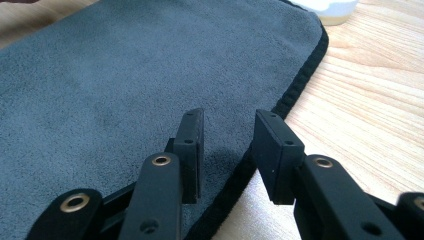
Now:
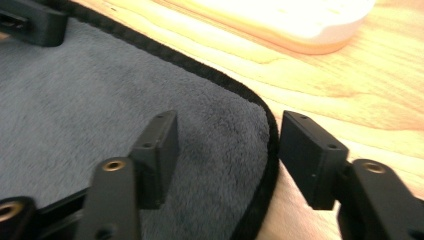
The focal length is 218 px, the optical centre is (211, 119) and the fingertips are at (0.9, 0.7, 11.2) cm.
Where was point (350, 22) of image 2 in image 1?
[348, 1]
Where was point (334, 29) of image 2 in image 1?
[337, 5]
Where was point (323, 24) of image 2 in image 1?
[330, 1]
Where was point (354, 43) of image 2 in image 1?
[350, 22]
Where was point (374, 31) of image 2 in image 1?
[363, 17]
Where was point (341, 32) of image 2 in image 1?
[342, 8]
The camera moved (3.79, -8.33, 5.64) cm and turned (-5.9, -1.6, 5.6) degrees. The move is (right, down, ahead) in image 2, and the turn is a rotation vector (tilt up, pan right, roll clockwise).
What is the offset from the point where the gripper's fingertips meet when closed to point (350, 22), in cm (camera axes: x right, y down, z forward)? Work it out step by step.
Match in image 1: (348, 1)
Lens distortion: small
Without the rotation = (348, 1) rotated by (5.9, 1.6, -5.6) degrees = (352, -47)
Disparity in y = -47 − 22 = -69 px
Pixels from centre = -47 − 119 = -166 px
Depth = (focal length × move down − pixels from centre × move ahead) / disparity = (218 × (-8.33) − (-166) × 5.64) / (-69) = (-1815.94 − (-936.24)) / (-69) = -879.7 / (-69) = 12.7 cm
Right of the camera = (x − centre x) × depth / focal length = (350 − 211) × 12.7 / 218 = 8.1 cm
Down from the camera = (y − centre y) × depth / focal length = (22 − 119) × 12.7 / 218 = -5.7 cm
From the fingertips = (right, down, depth) − fingertips = (8.1, -5.7, 12.7) − (0.9, 0.7, 11.2) = (7.2, -6.4, 1.5) cm
If I closed now, would that point be between the fingertips? no
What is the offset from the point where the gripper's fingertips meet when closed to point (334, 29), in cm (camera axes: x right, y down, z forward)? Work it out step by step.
Match in image 1: (337, 5)
Lens distortion: small
Without the rotation = (337, 5) rotated by (5.9, 1.6, -5.6) degrees = (340, -41)
Disparity in y = -41 − 29 = -70 px
Pixels from centre = -41 − 119 = -160 px
Depth = (focal length × move down − pixels from centre × move ahead) / disparity = (218 × (-8.33) − (-160) × 5.64) / (-70) = (-1815.94 − (-902.4)) / (-70) = -913.54 / (-70) = 13.1 cm
Right of the camera = (x − centre x) × depth / focal length = (334 − 211) × 13.1 / 218 = 7.4 cm
Down from the camera = (y − centre y) × depth / focal length = (29 − 119) × 13.1 / 218 = -5.4 cm
From the fingertips = (right, down, depth) − fingertips = (7.4, -5.4, 13.1) − (0.9, 0.7, 11.2) = (6.5, -6.1, 1.9) cm
If I closed now, would that point be between the fingertips? no
